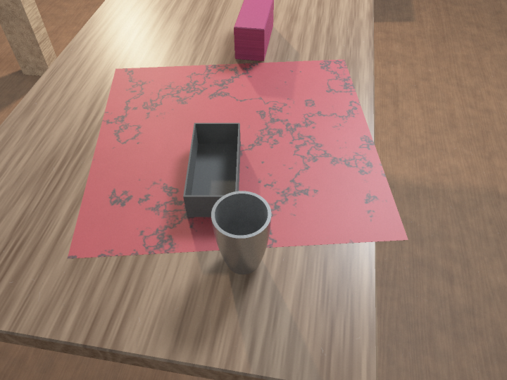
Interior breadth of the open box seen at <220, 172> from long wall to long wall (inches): 2.1
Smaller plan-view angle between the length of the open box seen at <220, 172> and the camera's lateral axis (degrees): 90
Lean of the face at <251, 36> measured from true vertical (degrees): 0
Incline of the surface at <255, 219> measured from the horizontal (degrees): 84
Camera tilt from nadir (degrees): 41
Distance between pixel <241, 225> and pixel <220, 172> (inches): 4.5
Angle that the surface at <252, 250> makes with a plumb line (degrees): 4
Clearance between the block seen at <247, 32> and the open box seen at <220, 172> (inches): 7.7
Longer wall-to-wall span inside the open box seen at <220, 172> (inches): 4.7
